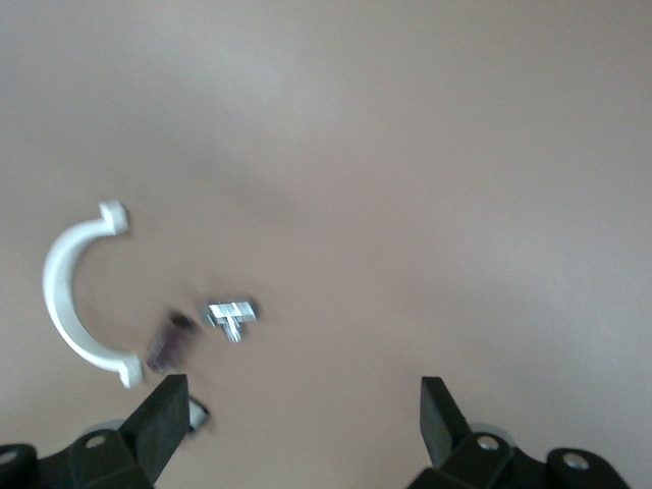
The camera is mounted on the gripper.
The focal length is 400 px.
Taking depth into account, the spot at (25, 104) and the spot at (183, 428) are 17.8in apart.
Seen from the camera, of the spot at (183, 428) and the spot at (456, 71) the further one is the spot at (456, 71).
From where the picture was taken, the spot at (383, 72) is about 14.7in away.
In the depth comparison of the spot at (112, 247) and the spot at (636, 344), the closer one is the spot at (636, 344).
